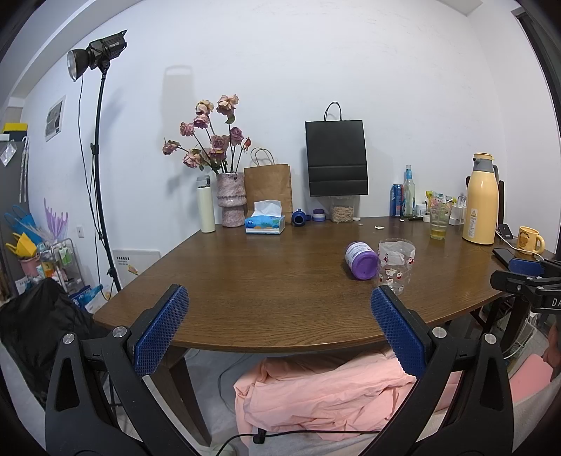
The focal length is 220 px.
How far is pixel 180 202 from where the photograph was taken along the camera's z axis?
1.048 m

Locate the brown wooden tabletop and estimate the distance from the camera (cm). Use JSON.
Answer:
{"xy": [252, 281], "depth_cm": 45.1}

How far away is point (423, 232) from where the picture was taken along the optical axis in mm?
707

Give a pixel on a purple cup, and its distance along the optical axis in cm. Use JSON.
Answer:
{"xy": [360, 260], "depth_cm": 40.2}

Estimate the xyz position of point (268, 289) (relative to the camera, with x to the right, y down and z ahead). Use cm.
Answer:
(-2.1, 12.9, 41.6)

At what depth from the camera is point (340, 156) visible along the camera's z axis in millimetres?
847

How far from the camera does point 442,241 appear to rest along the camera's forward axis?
1.932 ft

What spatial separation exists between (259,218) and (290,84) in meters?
0.677

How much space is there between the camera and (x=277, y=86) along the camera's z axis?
0.896 m

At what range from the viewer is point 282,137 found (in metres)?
0.957

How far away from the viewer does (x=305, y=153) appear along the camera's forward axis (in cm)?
97.2

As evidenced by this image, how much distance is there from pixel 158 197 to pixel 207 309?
92.9cm

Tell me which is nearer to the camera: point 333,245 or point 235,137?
point 333,245

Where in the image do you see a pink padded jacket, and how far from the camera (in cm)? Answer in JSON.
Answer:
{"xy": [326, 396], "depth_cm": 22.2}

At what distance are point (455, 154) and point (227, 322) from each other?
142.3cm

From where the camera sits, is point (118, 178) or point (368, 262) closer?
point (368, 262)

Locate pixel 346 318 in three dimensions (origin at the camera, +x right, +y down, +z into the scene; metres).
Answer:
(0.108, 0.148, 0.305)

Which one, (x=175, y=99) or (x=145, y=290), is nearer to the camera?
(x=145, y=290)

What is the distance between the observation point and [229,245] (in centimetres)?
69.8

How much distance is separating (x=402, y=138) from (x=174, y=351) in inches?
49.69
